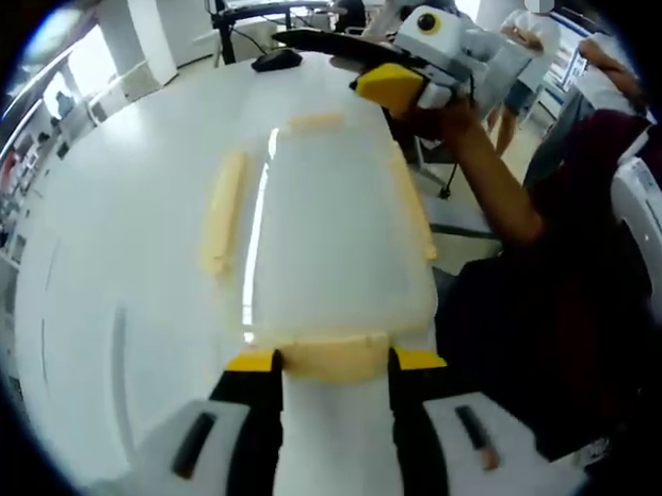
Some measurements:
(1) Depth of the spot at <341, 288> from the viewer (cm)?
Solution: 14.3
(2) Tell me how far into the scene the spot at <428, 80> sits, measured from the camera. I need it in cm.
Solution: 12.9
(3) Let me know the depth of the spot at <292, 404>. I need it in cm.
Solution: 11.1
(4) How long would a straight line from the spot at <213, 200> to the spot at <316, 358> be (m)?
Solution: 0.154
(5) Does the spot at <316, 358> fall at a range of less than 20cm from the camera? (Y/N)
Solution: Y
